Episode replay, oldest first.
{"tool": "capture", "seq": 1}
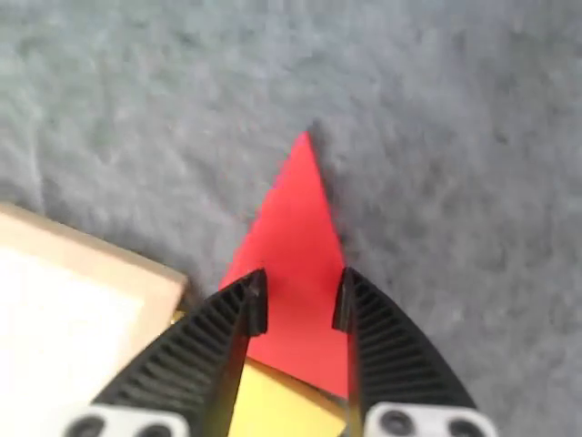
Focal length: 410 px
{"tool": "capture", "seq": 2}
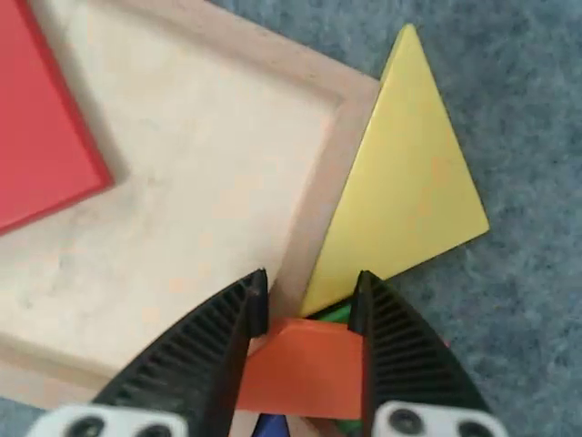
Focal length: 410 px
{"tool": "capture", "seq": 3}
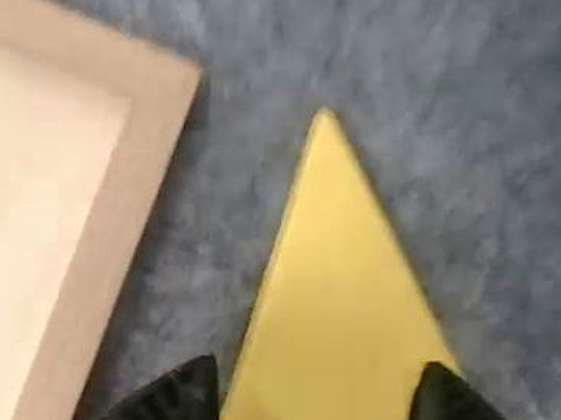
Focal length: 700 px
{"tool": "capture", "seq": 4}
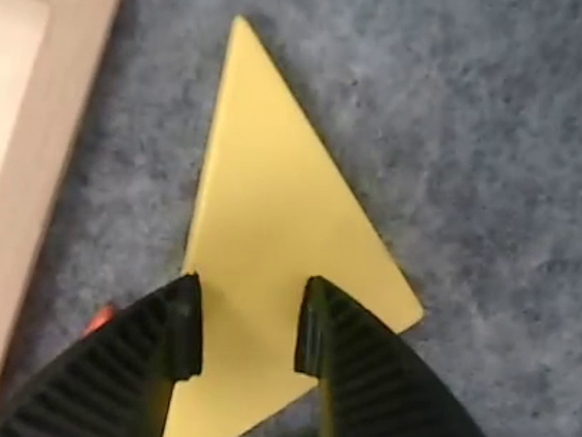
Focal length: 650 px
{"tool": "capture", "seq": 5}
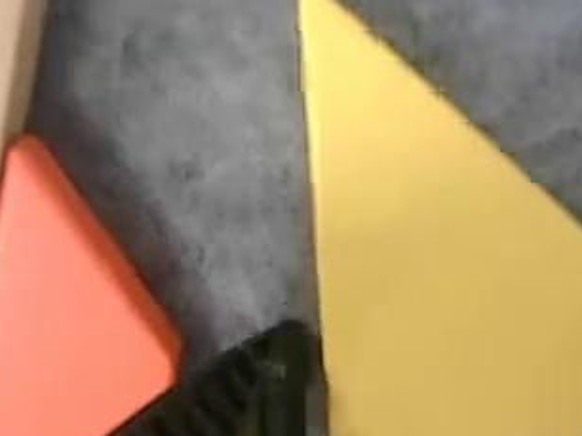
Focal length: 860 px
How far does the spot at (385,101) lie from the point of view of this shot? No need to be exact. About 104 millimetres
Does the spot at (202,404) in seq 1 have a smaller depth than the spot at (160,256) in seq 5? Yes
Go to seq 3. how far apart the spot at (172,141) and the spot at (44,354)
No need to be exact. About 47 millimetres
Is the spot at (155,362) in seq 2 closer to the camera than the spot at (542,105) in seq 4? Yes
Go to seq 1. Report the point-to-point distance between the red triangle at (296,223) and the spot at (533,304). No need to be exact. About 77 millimetres
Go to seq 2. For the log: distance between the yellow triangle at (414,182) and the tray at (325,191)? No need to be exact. About 29 millimetres
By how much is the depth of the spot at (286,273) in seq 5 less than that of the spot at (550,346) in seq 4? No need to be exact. 29 millimetres
